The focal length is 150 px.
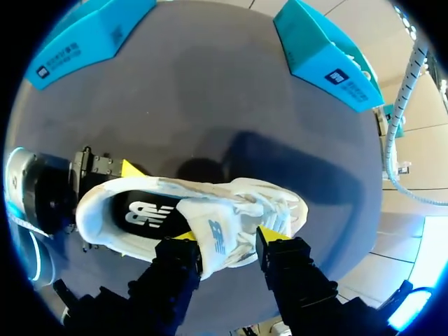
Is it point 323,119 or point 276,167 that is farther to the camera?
point 323,119

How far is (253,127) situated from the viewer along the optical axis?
0.239 metres

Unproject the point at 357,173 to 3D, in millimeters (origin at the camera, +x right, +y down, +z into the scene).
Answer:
(396, 6, 351)

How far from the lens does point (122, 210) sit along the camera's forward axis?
0.438 ft

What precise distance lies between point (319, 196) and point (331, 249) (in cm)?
18.7

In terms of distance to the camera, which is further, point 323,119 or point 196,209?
point 323,119

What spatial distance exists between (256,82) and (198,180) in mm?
211

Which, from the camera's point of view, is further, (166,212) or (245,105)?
(245,105)

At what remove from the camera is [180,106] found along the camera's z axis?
204 mm

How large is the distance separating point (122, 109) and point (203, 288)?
0.336 m

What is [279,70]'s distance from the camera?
26.8cm

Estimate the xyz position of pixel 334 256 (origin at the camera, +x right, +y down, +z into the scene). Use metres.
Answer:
(0.298, 0.249, 0.309)

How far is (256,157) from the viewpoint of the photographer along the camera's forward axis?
9.41 inches

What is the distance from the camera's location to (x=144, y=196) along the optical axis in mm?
147

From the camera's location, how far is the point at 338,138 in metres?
0.320

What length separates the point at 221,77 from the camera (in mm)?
226

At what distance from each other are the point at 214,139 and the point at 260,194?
0.120 m
